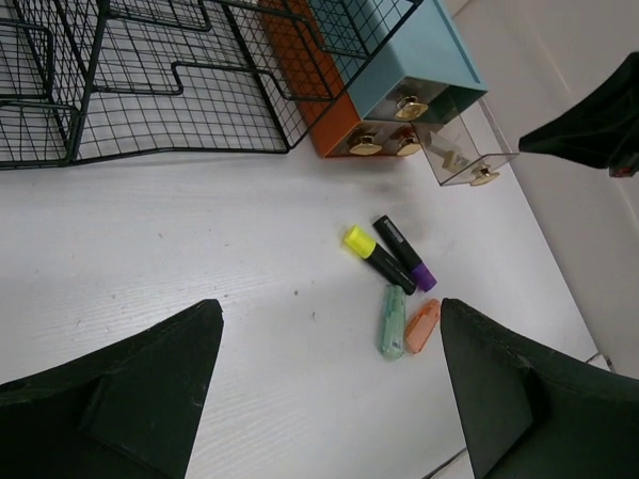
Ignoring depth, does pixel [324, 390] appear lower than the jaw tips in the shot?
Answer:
yes
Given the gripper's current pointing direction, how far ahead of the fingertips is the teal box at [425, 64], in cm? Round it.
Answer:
34
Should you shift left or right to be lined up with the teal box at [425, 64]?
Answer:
right
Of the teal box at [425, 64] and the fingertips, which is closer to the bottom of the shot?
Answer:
the fingertips
